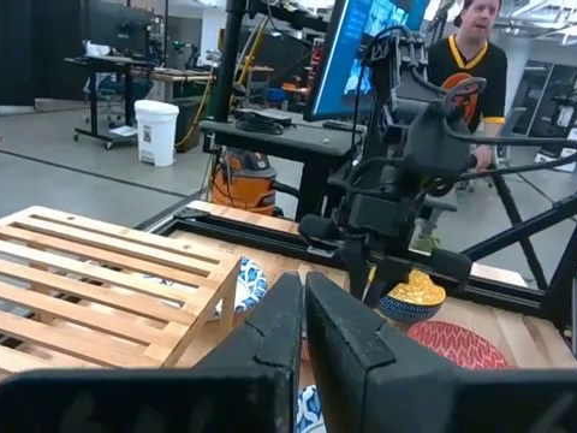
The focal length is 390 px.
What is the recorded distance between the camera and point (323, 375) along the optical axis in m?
0.08

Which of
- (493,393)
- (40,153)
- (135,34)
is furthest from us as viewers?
(135,34)

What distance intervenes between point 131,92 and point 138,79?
0.634ft

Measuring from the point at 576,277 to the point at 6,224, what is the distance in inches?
32.34

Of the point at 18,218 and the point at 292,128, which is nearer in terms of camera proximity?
the point at 18,218

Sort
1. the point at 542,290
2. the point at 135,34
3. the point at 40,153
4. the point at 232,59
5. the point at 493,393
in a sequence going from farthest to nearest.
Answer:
the point at 135,34 > the point at 40,153 > the point at 232,59 > the point at 542,290 > the point at 493,393

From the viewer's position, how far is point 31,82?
14.950ft

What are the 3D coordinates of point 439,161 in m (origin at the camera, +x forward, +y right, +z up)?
(0.375, 0.141, 0.051)

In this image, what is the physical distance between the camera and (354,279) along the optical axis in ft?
1.42

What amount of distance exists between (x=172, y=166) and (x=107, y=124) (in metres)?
1.38

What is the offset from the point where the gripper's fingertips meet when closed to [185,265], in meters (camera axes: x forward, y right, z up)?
(0.255, -0.102, -0.026)

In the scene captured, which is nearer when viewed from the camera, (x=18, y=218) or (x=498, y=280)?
(x=18, y=218)

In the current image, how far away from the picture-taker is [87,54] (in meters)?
4.18

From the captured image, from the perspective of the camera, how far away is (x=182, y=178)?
3561mm

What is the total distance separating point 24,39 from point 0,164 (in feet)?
6.95

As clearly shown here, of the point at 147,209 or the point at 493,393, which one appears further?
the point at 147,209

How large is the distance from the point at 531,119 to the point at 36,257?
5.49 metres

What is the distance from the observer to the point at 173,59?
494.1 centimetres

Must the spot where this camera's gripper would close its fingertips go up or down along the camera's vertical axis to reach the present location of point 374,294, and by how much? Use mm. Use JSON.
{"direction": "down", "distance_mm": 63}

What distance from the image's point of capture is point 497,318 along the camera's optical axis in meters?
0.68

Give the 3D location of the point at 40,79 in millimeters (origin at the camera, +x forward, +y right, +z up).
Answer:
(4747, -3145, 1729)

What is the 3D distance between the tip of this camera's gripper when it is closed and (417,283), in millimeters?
604

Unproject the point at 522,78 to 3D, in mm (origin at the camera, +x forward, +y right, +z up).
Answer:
(4670, 2716, 1604)

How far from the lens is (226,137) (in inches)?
47.78

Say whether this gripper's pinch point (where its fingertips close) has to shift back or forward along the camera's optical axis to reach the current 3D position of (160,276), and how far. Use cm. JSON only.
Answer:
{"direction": "forward", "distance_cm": 23.1}

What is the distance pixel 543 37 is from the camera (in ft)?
14.77

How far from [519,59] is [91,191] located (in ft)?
15.73
